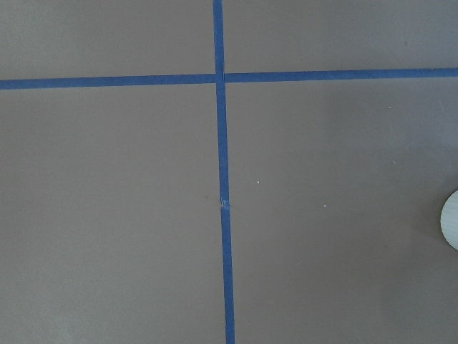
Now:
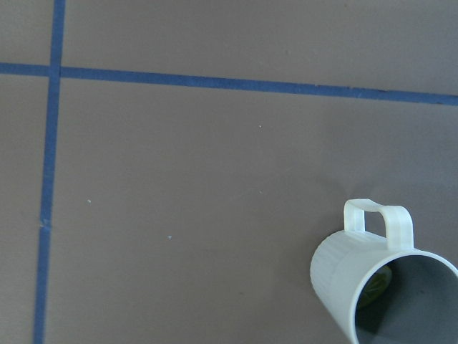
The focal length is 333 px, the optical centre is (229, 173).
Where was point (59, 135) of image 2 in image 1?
[228, 131]
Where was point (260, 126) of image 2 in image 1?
[389, 107]
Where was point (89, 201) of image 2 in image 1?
[257, 182]
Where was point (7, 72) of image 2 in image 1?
[182, 83]
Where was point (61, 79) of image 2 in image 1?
[226, 84]
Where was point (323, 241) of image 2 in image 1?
[449, 198]
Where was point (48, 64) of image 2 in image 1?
[214, 72]
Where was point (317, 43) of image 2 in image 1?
[430, 33]
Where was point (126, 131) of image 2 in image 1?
[282, 122]
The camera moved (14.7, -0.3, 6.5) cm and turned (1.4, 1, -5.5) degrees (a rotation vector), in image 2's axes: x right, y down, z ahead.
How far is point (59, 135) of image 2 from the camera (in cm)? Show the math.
In image 1: (228, 131)
Lens distortion: small
With the camera's turn undone = (228, 131) rotated by (-1.4, -1, 5.5) degrees = (226, 139)
Disparity in x = 226 − 59 = 167 px
Pixels from centre = 226 − 229 = -3 px
Depth = (focal length × move right − pixels from centre × move ahead) ÷ disparity = (333 × 14.7 − (-3) × 6.5) ÷ 167 = (4895.1 − (-19.5)) ÷ 167 = 4914.6 ÷ 167 = 29.4 cm
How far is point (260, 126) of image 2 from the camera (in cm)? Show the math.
In image 1: (389, 107)
Lens distortion: small
With the camera's turn undone = (389, 107) rotated by (-1.4, -1, 5.5) degrees = (386, 131)
Disparity in x = 386 − 260 = 126 px
Pixels from centre = 386 − 229 = 157 px
Depth = (focal length × move right − pixels from centre × move ahead) ÷ disparity = (333 × 14.7 − 157 × 6.5) ÷ 126 = (4895.1 − 1020.5) ÷ 126 = 3874.6 ÷ 126 = 30.8 cm
